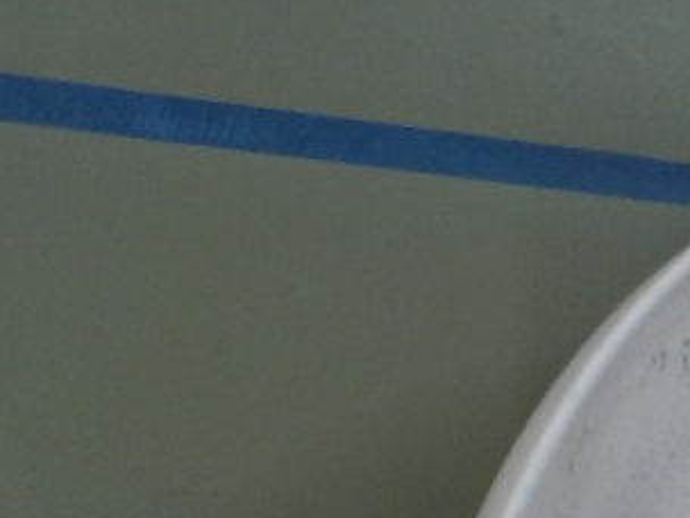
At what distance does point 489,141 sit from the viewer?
0.23 metres

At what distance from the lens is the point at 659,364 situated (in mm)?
196

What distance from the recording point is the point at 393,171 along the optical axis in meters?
0.23

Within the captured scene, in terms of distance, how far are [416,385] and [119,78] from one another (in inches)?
3.53

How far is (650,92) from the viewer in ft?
0.79

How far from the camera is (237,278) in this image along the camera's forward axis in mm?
222

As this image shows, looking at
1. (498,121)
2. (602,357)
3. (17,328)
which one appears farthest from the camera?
(498,121)

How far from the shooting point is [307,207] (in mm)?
226

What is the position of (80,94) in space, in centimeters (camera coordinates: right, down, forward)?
(-5.5, -3.4, 22.1)

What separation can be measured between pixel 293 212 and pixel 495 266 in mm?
46

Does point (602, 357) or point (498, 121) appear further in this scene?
point (498, 121)

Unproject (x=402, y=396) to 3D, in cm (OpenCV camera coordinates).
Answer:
(1.2, 2.9, 22.4)

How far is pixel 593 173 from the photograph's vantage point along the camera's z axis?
23.7cm

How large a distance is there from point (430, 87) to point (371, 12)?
20 mm

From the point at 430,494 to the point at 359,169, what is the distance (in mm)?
71

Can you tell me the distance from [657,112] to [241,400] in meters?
0.11

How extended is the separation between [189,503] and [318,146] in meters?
0.08

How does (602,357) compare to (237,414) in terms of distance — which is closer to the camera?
(602,357)

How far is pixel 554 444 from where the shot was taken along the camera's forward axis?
163 mm

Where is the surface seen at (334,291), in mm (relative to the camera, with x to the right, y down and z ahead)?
(-2, 7, 225)

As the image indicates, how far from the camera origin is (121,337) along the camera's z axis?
0.710ft

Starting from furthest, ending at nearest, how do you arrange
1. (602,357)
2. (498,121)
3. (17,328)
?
(498,121), (17,328), (602,357)
